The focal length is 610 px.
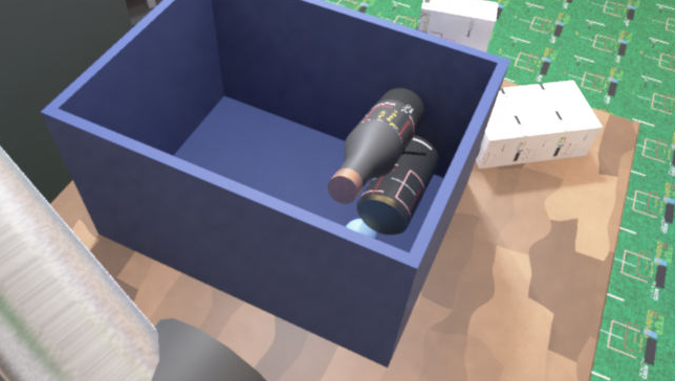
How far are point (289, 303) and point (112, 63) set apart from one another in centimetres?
32.6

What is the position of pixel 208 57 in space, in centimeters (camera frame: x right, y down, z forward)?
(-18.0, -18.6, 85.0)

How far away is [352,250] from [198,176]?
0.159 meters

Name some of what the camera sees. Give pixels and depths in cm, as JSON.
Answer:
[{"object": "can", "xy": [398, 191], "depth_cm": 71.4}, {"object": "bottle", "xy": [377, 142], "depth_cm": 63.7}, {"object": "box", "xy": [538, 126], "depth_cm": 85.0}]

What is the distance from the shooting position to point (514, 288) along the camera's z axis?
0.762 metres

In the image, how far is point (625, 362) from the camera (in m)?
1.679

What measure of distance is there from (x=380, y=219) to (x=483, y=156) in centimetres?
21.5

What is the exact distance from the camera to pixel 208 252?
67.5 centimetres

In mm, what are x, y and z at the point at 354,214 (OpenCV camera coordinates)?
(23, 31, 815)

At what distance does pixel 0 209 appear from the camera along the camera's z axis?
202 millimetres

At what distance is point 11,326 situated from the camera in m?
0.195

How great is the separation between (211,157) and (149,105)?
13.2 cm

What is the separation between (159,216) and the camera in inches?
26.02

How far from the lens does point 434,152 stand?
77.4 centimetres

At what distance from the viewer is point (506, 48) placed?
2474 millimetres
